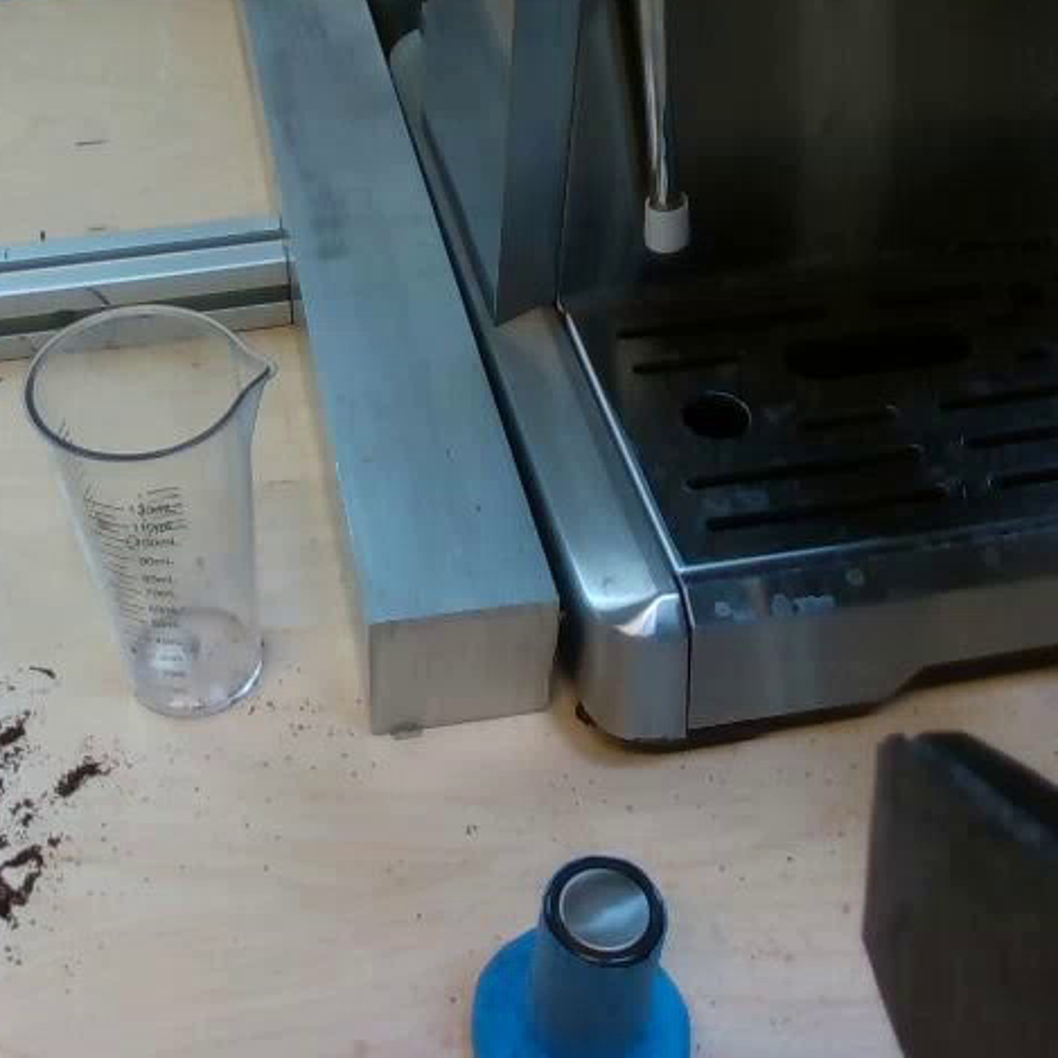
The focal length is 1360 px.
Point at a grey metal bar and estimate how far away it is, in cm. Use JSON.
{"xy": [393, 359], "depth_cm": 41.8}
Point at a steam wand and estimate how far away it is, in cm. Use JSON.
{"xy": [657, 111], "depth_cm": 37.4}
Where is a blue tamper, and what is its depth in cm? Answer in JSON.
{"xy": [585, 980], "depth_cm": 26.7}
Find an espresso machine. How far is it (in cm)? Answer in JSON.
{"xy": [788, 404], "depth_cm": 39.3}
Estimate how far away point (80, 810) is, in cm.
37.3
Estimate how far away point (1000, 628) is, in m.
0.37
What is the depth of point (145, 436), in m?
0.36
